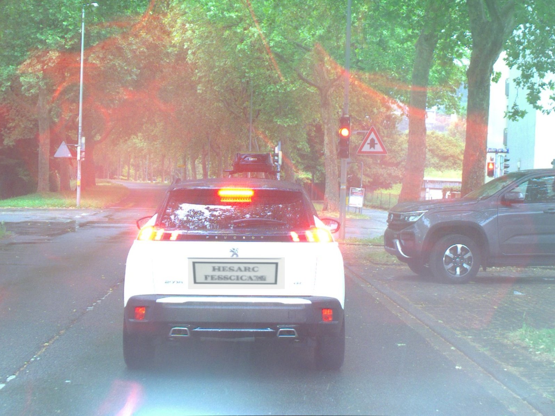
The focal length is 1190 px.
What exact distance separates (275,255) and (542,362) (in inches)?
109

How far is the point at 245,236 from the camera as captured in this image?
9.00 m

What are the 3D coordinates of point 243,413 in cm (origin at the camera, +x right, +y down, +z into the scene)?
(-25, 152, 885)

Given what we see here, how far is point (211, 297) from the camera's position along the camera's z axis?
29.3 ft

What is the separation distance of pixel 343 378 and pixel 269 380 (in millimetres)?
559

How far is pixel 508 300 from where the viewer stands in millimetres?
15885

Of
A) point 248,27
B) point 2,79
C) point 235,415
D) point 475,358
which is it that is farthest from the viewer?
point 2,79

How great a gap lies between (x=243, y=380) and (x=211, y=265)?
2.93ft

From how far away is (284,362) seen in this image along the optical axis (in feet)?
29.4

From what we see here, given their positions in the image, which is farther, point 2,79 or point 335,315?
point 2,79

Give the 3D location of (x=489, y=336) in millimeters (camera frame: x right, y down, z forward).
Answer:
(2126, 1277, 11905)

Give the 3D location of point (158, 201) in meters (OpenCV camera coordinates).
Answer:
(-0.91, -0.05, 9.07)

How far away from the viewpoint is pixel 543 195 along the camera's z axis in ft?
65.0

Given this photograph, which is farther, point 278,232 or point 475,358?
point 475,358

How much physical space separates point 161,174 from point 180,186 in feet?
0.56

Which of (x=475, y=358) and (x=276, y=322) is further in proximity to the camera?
(x=475, y=358)

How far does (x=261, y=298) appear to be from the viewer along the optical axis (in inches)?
352

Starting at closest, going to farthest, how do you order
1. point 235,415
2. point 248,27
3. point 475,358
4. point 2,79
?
point 235,415, point 475,358, point 248,27, point 2,79

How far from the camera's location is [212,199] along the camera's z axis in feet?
29.4

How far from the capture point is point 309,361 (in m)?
9.01

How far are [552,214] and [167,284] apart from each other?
10591 millimetres

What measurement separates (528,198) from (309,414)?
1010 centimetres

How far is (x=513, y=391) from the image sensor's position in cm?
883
